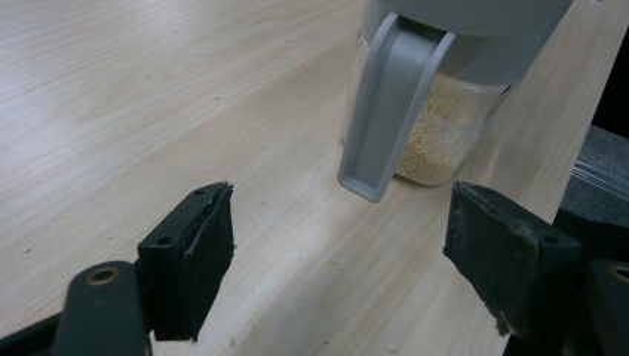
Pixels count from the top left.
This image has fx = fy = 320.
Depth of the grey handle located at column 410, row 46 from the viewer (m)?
Somewhere near 0.104 metres.
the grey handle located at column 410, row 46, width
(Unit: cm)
Something like 2.2 centimetres.
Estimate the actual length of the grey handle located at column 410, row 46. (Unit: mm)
It's about 68 millimetres long.
